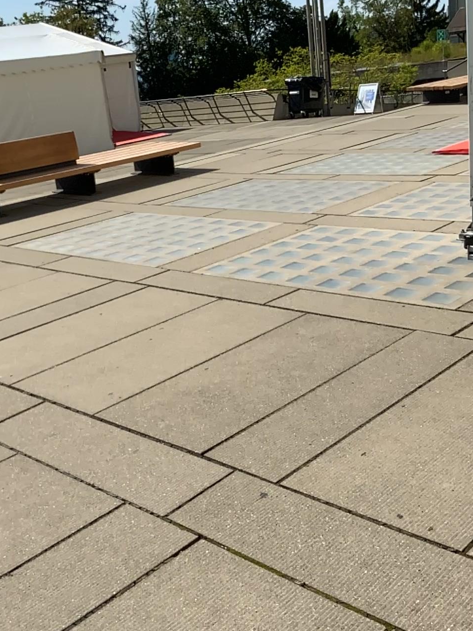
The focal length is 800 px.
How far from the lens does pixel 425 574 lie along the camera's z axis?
2413 mm

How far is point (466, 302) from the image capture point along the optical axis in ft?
15.6

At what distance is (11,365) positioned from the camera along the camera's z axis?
456cm

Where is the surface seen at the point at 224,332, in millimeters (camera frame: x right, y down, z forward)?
(-74, 100, 4721)

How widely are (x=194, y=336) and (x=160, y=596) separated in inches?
94.2

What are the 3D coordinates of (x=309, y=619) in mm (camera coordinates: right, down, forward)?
(207, 862, 2278)

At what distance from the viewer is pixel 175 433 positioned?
11.4 feet

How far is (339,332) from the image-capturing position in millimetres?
4505

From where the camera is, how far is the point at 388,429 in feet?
10.9

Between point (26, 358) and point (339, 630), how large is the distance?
2943 millimetres

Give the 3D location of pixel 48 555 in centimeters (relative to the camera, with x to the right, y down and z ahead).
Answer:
(-64, 82, 270)

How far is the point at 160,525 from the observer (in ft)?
9.21

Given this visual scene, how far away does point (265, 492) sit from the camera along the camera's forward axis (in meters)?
2.95

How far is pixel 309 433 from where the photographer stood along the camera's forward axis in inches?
132
